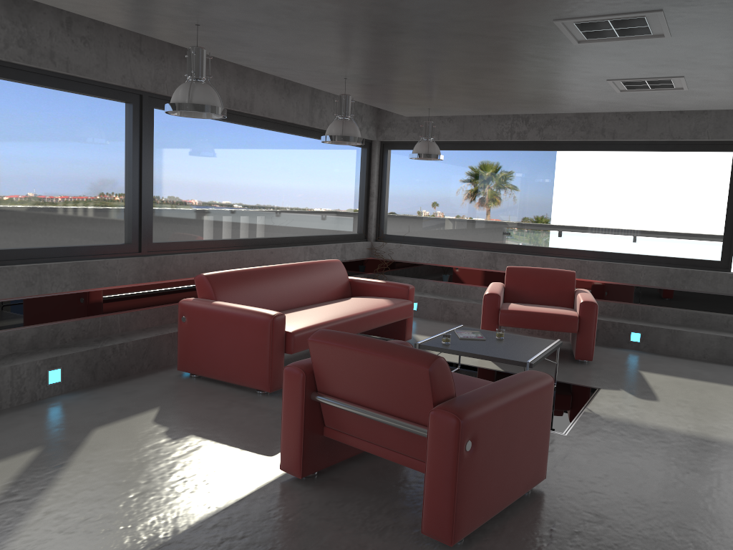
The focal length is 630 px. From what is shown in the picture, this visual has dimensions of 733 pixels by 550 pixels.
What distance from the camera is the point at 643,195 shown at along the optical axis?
7.80 metres

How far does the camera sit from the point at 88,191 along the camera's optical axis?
542 cm

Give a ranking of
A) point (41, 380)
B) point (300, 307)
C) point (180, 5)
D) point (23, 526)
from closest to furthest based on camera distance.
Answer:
point (23, 526) → point (180, 5) → point (41, 380) → point (300, 307)

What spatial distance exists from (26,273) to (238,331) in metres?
1.66

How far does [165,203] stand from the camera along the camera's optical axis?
243 inches

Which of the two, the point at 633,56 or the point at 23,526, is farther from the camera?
the point at 633,56

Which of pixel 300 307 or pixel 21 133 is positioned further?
pixel 300 307

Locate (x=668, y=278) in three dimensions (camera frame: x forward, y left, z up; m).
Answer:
(7.56, -3.60, -0.04)

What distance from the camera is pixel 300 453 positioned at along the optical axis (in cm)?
350

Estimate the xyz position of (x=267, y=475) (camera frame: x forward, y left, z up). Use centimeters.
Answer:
(363, 57, -115)

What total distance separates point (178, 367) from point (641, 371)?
4.53 m

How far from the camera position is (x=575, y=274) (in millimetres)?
7423

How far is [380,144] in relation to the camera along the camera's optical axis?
9456 mm

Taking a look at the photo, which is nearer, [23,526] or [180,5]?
[23,526]

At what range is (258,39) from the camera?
170 inches

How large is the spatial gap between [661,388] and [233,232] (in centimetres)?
463

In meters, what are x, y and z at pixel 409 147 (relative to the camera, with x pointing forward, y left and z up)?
(9.24, -0.63, 1.85)

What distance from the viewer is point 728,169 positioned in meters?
7.33

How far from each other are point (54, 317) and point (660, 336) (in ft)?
20.7

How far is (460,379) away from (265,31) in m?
2.55

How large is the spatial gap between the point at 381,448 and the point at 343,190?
601 cm

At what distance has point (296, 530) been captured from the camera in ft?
10.0

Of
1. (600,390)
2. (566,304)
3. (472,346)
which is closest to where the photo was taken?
(472,346)
